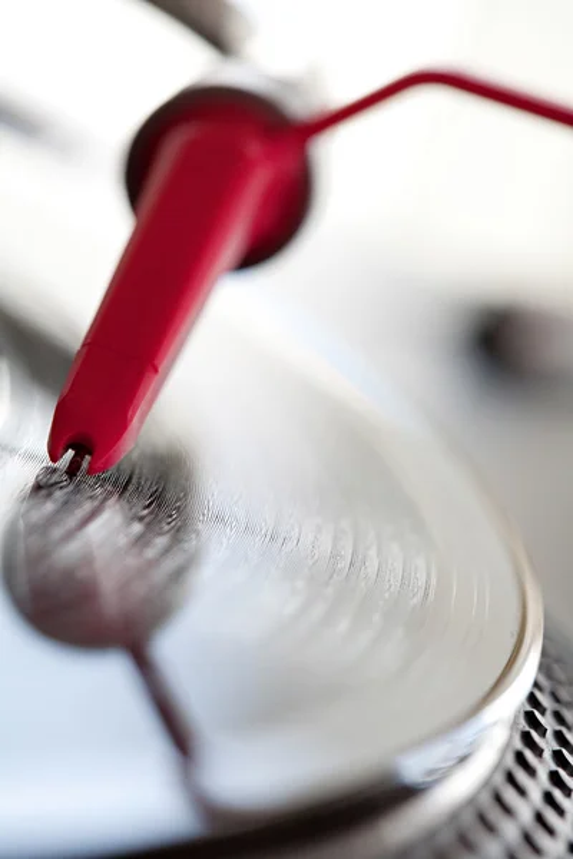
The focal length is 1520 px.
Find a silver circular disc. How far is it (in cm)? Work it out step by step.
Position in the image: (333, 574)
Opposite edges: (242, 291), (388, 780)
Size in pixels = √((388 − 242)² + (780 − 291)²) = 510 px
True size ≈ 7.0 cm
Depth = focal length × true size ÷ size in pixels = 1520 × 7.0 ÷ 510 = 20.9 cm
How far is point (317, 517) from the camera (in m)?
0.221
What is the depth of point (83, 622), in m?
0.185
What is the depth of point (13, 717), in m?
0.168
